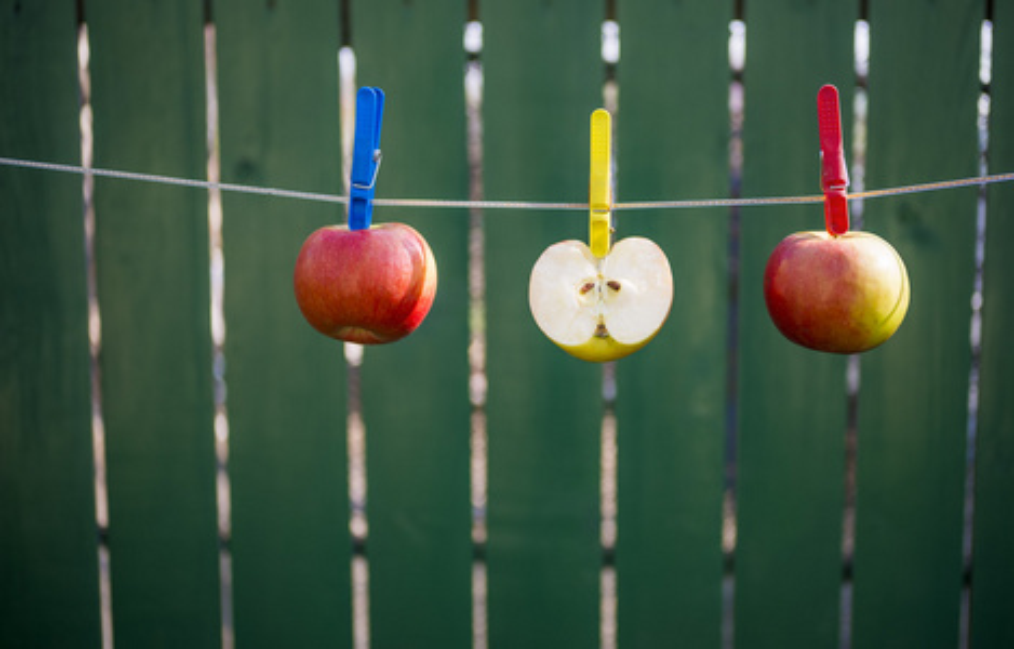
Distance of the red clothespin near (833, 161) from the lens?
It's about 59.0 centimeters away.
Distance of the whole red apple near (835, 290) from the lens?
It's about 59.3 centimeters away.
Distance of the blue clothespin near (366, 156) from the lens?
It's about 58.7 centimeters away.
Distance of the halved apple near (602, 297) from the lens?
It's about 61.7 centimeters away.
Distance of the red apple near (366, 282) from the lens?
It's about 60.1 centimeters away.
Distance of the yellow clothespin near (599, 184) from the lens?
It's about 59.2 centimeters away.
